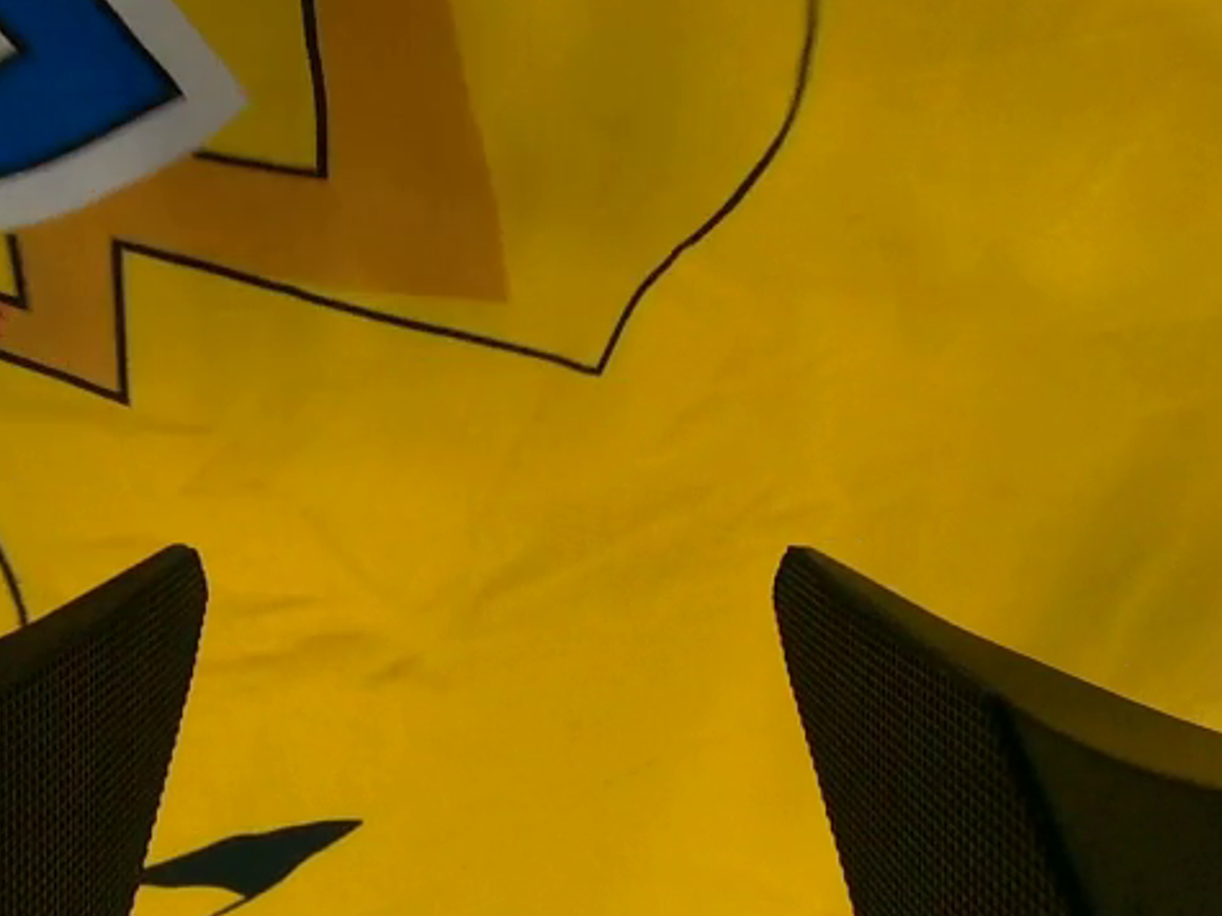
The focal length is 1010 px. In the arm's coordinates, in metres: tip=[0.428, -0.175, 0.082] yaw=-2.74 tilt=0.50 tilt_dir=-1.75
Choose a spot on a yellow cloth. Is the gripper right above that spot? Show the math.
Yellow cloth: at (996, 348)
Going straight down, the gripper lands at: (405, 414)
Gap right in the picture ≈ 0.136 m
Gap up in the picture ≈ 0.001 m
Picture right, in the arm's axes = (cos(yaw), sin(yaw)) = (cos(-2.74), sin(-2.74)) = (-0.920, -0.391)
Picture up, in the arm's axes = (-sin(yaw), cos(yaw)) = (0.391, -0.920)
Move = gap right × picture right + gap up × picture up = 0.136 × (-0.920, -0.391) + 0.001 × (0.391, -0.920) = (-0.125, -0.054) m
Goal = tip + move = (0.428, -0.175) + (-0.125, -0.054) = (0.303, -0.229) m
Length of the move = √((-0.125)² + (-0.054)²) = 0.136 m
Lined up (within 0.02 m)? 0.136 ≥ 0.02, so no
